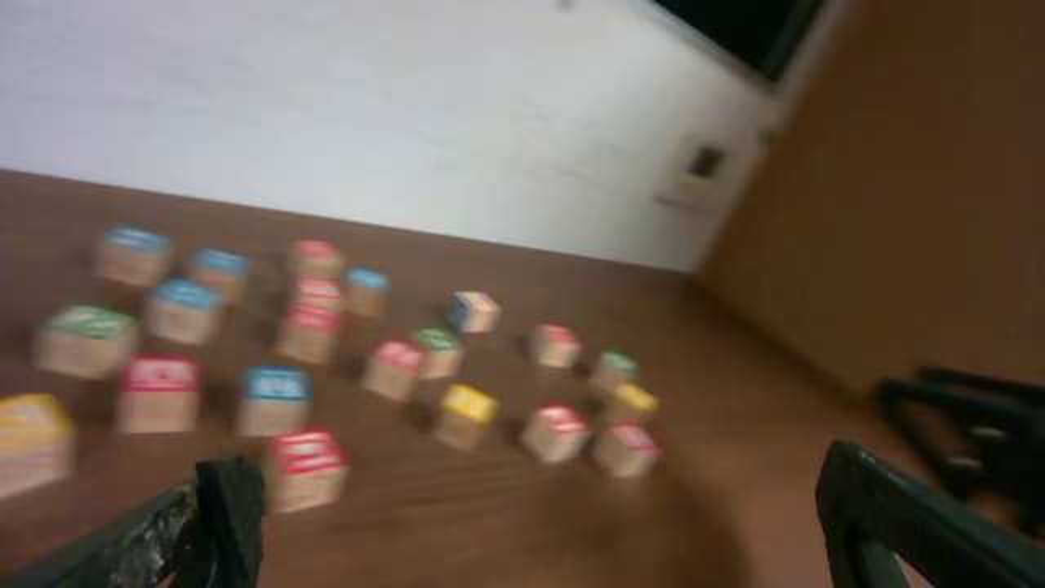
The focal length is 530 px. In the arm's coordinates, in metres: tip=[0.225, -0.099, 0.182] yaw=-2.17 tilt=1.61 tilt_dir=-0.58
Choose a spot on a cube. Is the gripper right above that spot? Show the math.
Cube: at (88, 337)
Spot straight below the gripper: below the image
Error right in the image ~ -0.197 m
Error up in the image ~ 0.189 m
Image right, in the arm's axes = (cos(yaw), sin(yaw)) = (cos(-2.17), sin(-2.17)) = (-0.564, -0.826)
Image up, in the arm's axes = (-sin(yaw), cos(yaw)) = (0.826, -0.564)
Move = error right * image right + error up * image up = -0.197 * (-0.564, -0.826) + 0.189 * (0.826, -0.564) = (0.267, 0.056) m
New position = tip + move = (0.225, -0.099) + (0.267, 0.056) = (0.492, -0.043) m
Distance to move = sqrt(0.267**2 + 0.056**2) = 0.273 m
Lined up (within 0.02 m)? 0.273 >= 0.02, so no
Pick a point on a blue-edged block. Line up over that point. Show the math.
Blue-edged block: at (273, 383)
Spot straight below the gripper: below the image
Error right in the image ~ -0.096 m
Error up in the image ~ 0.201 m
Image right, in the arm's axes = (cos(yaw), sin(yaw)) = (cos(-2.17), sin(-2.17)) = (-0.564, -0.826)
Image up, in the arm's axes = (-sin(yaw), cos(yaw)) = (0.826, -0.564)
Move = error right * image right + error up * image up = -0.096 * (-0.564, -0.826) + 0.201 * (0.826, -0.564) = (0.220, -0.034) m
New position = tip + move = (0.225, -0.099) + (0.220, -0.034) = (0.445, -0.133) m
Distance to move = sqrt(0.220**2 + (-0.034)**2) = 0.223 m
Lined up before moving (within 0.02 m)? 0.223 >= 0.02, so no
